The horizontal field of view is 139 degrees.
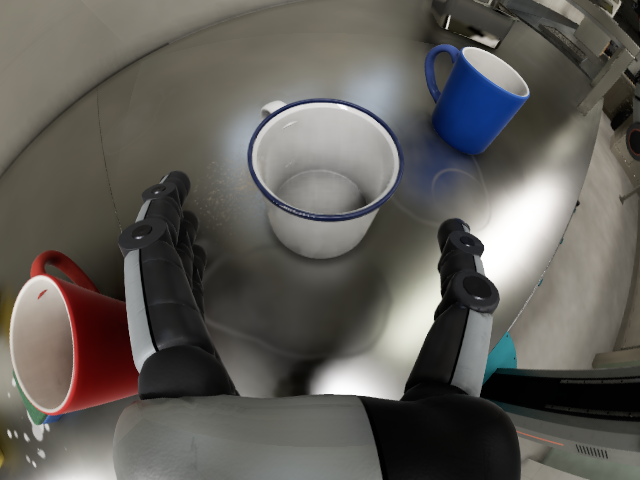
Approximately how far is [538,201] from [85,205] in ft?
1.70

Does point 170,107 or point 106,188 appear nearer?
point 106,188

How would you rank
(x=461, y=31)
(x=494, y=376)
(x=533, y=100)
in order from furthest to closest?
(x=494, y=376) → (x=461, y=31) → (x=533, y=100)

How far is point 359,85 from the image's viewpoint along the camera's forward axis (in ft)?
0.91

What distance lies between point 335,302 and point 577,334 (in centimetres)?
192.4

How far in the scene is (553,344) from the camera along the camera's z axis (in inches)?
39.95

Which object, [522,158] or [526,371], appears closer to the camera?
[522,158]

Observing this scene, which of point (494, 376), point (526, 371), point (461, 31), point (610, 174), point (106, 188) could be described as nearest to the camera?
point (106, 188)

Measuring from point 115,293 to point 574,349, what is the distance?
2.06m

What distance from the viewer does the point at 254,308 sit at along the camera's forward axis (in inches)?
7.25

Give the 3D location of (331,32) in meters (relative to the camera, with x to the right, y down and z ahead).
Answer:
(0.018, -0.332, 0.331)

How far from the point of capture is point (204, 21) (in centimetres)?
32.7

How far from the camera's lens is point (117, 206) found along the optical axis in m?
0.21

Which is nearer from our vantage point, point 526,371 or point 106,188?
point 106,188

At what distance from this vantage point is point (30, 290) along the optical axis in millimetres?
87

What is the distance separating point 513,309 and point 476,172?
0.478ft

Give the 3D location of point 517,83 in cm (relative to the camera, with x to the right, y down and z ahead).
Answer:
(20.3, -16.1, 18.3)

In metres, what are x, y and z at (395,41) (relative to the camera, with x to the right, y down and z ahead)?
(0.124, -0.325, 0.334)

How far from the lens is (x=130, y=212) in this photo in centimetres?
20.6

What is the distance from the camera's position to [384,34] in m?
0.34

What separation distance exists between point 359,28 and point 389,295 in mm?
429

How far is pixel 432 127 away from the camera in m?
0.26

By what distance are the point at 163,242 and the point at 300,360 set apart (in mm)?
138
